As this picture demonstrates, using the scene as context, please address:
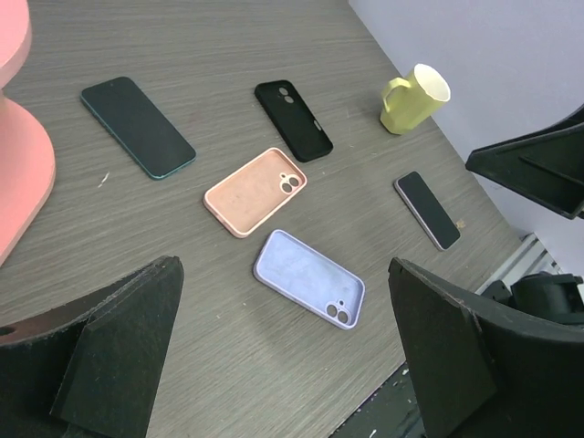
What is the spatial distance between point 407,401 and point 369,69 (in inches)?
24.68

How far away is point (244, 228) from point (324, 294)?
13.4 cm

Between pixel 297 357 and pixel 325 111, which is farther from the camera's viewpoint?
pixel 325 111

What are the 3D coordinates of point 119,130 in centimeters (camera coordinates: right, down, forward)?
(-21.0, -10.9, 43.1)

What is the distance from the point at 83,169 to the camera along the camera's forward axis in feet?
1.31

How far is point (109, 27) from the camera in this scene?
0.50 metres

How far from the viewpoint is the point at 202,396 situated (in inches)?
13.99

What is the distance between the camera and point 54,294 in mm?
336

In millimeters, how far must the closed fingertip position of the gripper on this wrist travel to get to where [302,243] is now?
340

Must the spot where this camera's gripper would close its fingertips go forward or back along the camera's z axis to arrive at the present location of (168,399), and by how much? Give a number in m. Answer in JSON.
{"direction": "forward", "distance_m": 0.192}

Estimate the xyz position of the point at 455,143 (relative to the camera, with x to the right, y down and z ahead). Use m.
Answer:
(0.360, -0.171, 0.788)

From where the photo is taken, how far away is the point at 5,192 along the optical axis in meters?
0.33

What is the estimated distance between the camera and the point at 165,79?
0.50 m

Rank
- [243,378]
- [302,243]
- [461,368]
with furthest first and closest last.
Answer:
[302,243]
[243,378]
[461,368]

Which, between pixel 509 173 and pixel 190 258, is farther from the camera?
pixel 190 258

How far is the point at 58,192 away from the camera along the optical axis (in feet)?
1.23

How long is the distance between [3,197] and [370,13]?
0.83 m

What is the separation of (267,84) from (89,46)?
256mm

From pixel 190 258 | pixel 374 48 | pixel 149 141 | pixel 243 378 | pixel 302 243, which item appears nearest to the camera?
pixel 243 378

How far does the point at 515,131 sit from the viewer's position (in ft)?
2.28

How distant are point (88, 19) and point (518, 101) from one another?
736mm

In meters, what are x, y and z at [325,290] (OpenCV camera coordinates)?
(0.042, 0.091, 0.469)

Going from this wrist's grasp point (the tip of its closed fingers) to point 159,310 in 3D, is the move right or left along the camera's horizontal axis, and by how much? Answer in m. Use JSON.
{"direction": "left", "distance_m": 0.043}

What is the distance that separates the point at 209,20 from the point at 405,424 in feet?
2.20

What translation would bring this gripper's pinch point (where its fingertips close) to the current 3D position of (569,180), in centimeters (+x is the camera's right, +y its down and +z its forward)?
(19.7, -4.7, 9.8)

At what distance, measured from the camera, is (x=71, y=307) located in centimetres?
9.0
